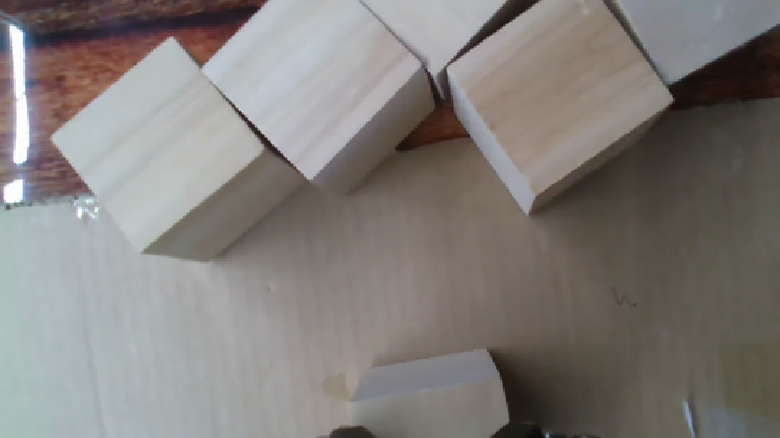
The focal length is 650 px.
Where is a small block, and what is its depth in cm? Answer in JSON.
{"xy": [316, 72], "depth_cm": 24.2}
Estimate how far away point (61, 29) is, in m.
0.307
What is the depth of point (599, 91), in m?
0.236
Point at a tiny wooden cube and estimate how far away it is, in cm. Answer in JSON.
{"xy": [178, 167], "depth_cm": 24.3}
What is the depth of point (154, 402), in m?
0.308
